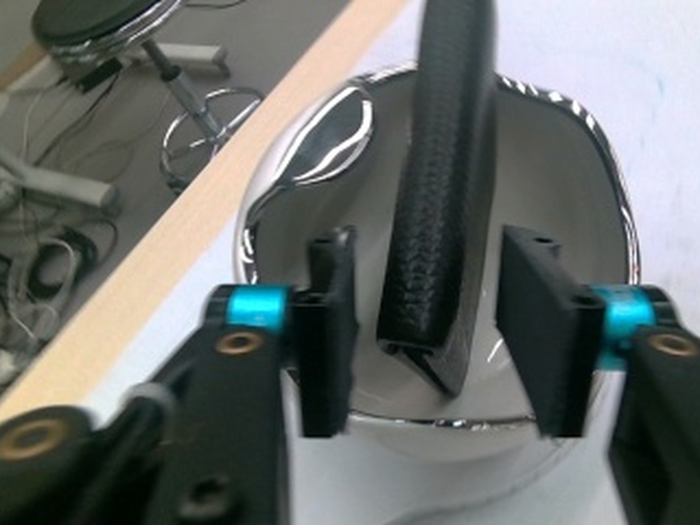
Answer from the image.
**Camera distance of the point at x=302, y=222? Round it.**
16 cm

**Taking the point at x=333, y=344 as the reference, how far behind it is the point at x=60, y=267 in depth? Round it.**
126 cm

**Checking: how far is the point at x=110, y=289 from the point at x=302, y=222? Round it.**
22 cm

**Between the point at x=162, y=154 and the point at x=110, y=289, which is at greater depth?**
the point at x=162, y=154

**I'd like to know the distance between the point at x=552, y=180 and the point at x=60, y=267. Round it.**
145 cm

